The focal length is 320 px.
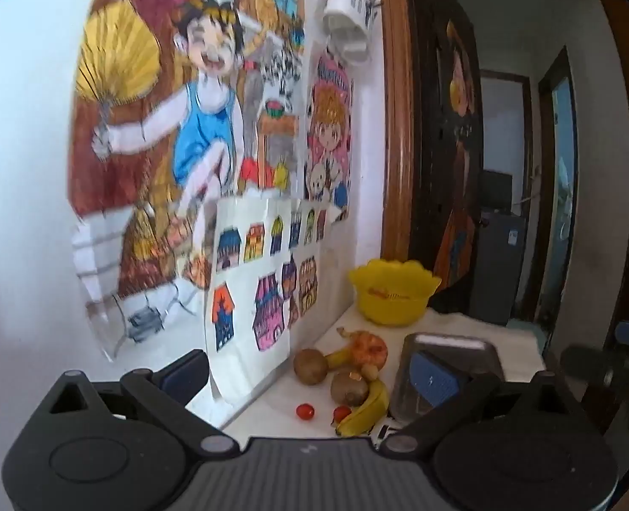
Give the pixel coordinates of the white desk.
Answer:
(273, 410)

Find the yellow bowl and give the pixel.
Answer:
(394,293)

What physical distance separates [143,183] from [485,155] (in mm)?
2631

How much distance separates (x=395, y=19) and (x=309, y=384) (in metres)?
0.932

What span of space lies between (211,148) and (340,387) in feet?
1.201

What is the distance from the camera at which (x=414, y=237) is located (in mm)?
896

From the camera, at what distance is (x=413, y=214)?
83.2cm

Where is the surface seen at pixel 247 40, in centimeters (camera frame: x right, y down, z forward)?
(-8.4, -27.9, 33.0)

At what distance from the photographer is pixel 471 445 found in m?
0.050

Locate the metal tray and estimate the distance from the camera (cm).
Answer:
(464,354), 58.1 cm

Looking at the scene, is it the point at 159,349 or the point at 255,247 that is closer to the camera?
the point at 159,349

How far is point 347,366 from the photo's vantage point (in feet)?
1.784

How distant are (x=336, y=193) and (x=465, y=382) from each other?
0.616 meters

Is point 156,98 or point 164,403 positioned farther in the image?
point 156,98

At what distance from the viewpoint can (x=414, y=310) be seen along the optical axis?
2.242ft

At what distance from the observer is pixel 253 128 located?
0.381m

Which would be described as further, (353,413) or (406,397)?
(406,397)

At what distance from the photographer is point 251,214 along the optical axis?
389 mm

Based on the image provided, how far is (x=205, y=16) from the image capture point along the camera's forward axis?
25.7 cm

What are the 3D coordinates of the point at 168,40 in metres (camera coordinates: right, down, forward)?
(-0.137, -0.208, 0.225)
